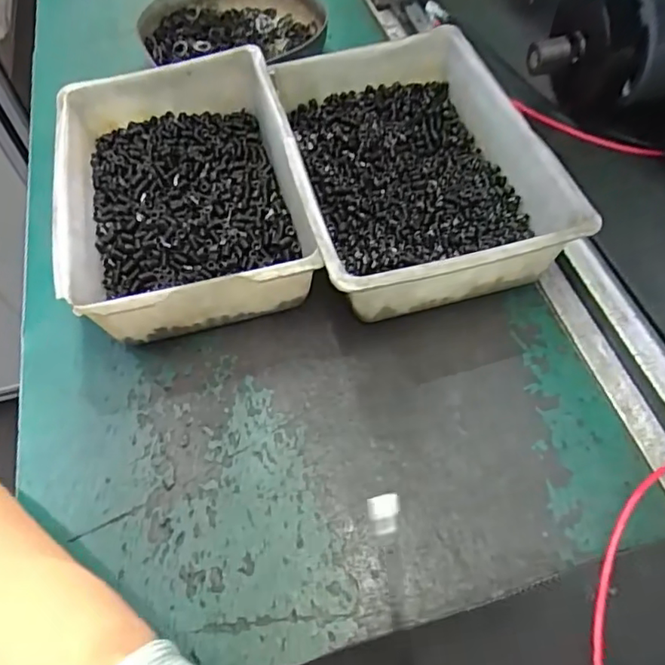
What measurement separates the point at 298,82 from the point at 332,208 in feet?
0.336

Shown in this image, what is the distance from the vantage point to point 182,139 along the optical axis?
39.6cm

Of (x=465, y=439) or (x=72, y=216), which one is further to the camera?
(x=72, y=216)

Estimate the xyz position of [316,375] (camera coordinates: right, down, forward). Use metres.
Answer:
(-0.009, 0.023, 0.310)

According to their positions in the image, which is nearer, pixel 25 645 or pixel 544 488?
pixel 25 645

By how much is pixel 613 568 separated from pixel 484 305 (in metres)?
0.145

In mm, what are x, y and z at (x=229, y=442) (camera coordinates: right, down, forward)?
(-53, 57, 292)

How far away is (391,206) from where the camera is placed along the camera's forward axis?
1.120ft

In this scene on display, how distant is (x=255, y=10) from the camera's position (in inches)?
19.20

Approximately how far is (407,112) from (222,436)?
0.249 metres

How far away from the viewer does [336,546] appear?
0.261m

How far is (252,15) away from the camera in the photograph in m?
0.493

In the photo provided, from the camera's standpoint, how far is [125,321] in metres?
0.290

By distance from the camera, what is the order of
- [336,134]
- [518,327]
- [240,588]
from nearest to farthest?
[240,588] → [518,327] → [336,134]

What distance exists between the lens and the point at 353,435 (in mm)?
287

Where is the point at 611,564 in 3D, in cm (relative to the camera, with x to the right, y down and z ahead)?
(11.8, 9.8, 24.1)

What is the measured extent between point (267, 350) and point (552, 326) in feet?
0.519

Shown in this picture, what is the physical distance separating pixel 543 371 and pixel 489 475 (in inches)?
2.58

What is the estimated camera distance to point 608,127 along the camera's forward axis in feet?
1.303

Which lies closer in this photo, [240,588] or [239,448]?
[240,588]

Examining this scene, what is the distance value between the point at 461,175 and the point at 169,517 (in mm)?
260

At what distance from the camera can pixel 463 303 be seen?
12.73 inches

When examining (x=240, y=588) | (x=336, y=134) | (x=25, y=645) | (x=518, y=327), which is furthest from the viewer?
(x=336, y=134)
